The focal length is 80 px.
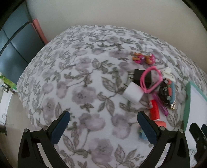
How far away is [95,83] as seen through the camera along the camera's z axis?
22.7 cm

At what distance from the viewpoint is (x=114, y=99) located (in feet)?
0.658

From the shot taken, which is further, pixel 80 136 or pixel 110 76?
pixel 110 76

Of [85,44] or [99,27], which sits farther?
[99,27]

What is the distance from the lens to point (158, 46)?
279mm

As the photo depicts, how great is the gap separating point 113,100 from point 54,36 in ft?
4.132

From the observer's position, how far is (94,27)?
42.2cm

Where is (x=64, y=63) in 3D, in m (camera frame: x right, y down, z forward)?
(-0.158, -0.103, 0.285)

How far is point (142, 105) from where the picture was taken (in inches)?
7.25

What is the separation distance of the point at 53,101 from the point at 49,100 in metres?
0.022

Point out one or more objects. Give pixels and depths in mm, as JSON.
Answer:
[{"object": "floral-covered table", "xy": [80, 93], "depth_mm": 219}, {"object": "glossy red tube", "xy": [155, 111], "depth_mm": 152}, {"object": "smooth white plastic charger", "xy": [133, 93], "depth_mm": 175}]

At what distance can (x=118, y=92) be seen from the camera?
20.7 centimetres

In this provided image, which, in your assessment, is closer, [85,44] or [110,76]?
[110,76]

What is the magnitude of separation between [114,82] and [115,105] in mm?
67

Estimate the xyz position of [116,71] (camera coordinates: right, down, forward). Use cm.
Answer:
(4.1, -5.3, 23.7)

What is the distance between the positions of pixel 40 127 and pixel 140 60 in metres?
0.402

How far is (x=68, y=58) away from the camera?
29.8 cm

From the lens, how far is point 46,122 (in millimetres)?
188
